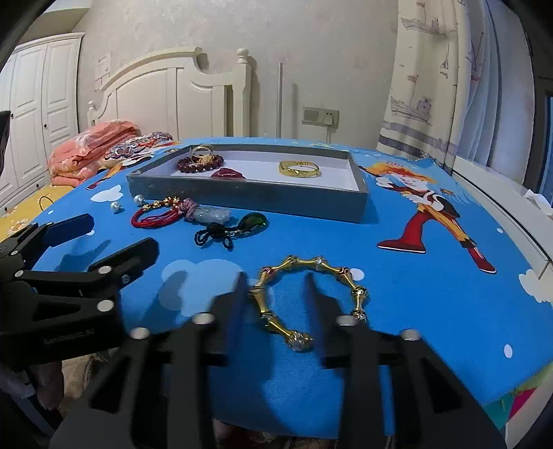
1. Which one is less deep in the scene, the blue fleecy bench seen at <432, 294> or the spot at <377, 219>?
blue fleecy bench seen at <432, 294>
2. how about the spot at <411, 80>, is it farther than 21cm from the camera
Yes.
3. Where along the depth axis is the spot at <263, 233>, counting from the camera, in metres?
0.181
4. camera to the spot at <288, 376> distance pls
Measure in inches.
3.3
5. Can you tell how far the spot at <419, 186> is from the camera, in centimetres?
31.0
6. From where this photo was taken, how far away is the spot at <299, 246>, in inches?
6.5
